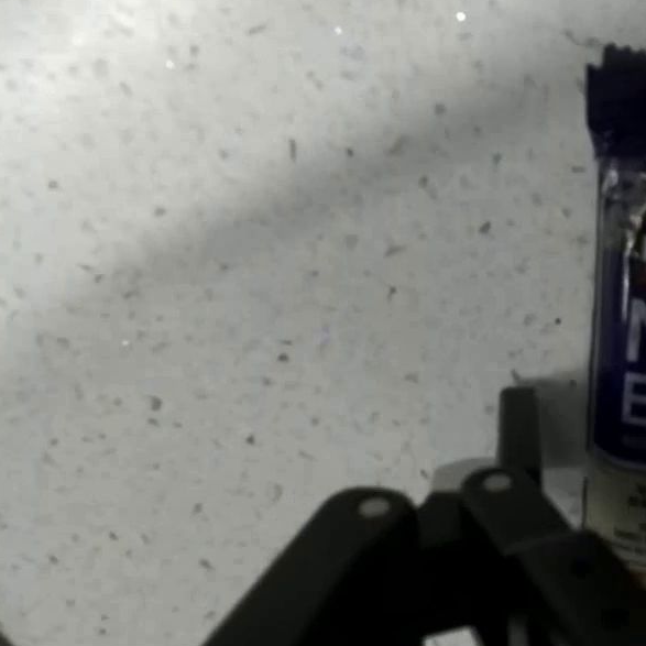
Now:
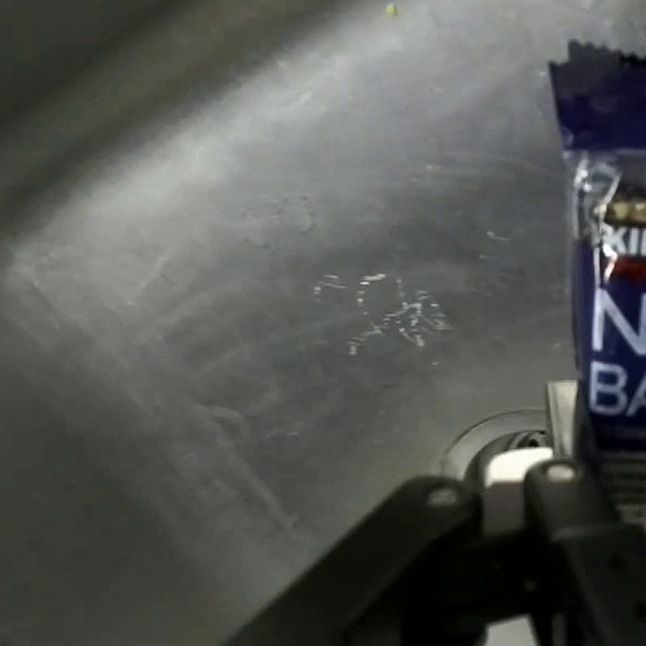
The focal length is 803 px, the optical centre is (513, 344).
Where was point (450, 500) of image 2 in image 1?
on the gripper
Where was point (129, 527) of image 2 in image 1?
out of view
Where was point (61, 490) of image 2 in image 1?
out of view
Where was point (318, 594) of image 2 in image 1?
on the gripper
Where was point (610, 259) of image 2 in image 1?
moved
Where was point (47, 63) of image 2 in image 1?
out of view
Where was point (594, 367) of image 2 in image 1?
moved
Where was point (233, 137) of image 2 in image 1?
out of view
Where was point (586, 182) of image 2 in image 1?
moved
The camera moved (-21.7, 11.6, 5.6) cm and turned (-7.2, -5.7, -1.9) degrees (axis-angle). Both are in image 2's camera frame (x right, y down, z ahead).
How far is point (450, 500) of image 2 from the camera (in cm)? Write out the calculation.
Match in image 1: it moves with the camera, so can't triangulate
Estimated depth ≈ 12.1 cm
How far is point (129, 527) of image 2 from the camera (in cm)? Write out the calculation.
Match in image 1: out of view, so can't triangulate
Estimated depth ≈ 40.3 cm
